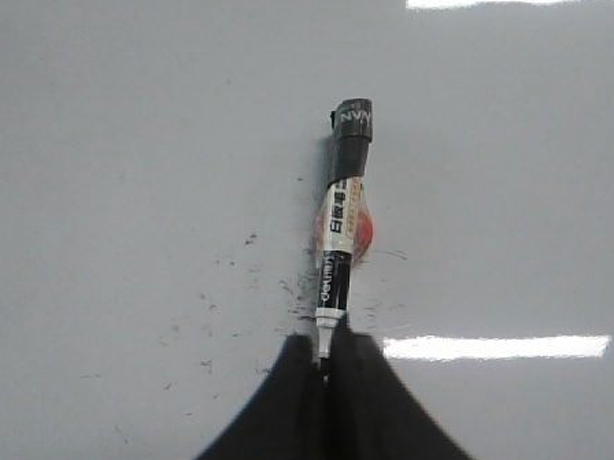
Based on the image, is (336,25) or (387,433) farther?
(336,25)

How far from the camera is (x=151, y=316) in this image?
34.5 cm

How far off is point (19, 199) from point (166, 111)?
89 millimetres

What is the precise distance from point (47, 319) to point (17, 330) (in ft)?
0.05

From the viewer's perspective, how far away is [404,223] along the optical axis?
350 millimetres

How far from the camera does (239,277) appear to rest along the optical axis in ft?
1.14

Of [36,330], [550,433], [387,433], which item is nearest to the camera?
[387,433]

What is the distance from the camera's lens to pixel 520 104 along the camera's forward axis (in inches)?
14.20

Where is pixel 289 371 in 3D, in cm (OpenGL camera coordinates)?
(-0.3, -2.3, -10.9)

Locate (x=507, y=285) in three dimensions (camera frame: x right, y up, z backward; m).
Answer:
(0.103, -0.028, -0.340)

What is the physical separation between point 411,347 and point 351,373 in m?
0.24

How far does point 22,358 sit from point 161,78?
0.16 metres

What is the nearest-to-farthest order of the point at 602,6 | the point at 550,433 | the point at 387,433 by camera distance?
the point at 387,433 → the point at 550,433 → the point at 602,6

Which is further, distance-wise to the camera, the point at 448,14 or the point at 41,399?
the point at 448,14

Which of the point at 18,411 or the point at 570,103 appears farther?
the point at 570,103

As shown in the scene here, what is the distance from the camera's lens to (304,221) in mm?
352

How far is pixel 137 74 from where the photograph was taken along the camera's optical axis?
37.5cm

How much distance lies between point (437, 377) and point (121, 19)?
26.0cm

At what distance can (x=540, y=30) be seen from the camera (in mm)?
369

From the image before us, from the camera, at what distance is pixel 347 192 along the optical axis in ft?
1.09

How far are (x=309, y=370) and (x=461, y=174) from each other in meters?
0.26

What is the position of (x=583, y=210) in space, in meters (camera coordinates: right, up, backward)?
(0.144, 0.010, -0.347)

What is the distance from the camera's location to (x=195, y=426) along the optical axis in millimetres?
331
